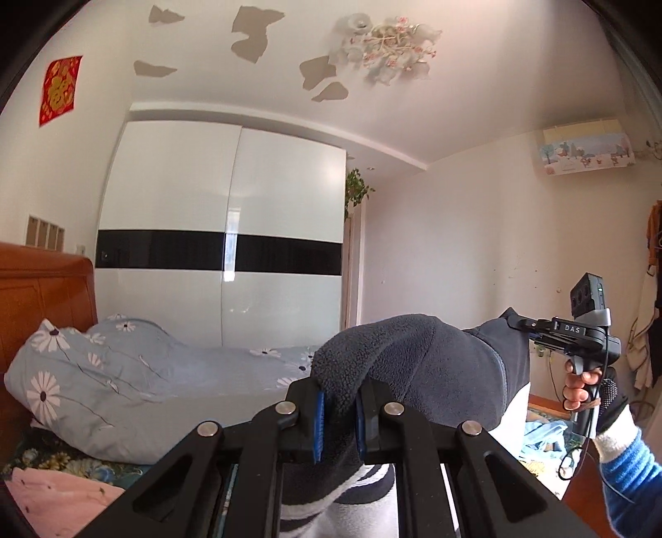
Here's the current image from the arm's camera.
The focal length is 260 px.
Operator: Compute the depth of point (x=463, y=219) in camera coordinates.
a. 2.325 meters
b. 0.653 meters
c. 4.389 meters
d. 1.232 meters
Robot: a. 2.325 meters
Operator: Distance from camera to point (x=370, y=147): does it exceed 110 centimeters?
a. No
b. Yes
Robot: b. Yes
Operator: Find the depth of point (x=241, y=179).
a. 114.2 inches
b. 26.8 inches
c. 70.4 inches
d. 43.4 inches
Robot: c. 70.4 inches
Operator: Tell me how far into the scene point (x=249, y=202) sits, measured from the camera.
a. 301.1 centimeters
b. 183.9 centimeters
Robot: b. 183.9 centimeters
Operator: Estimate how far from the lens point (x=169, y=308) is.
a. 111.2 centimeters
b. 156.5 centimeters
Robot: b. 156.5 centimeters
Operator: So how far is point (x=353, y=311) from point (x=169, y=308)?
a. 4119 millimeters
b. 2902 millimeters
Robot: b. 2902 millimeters
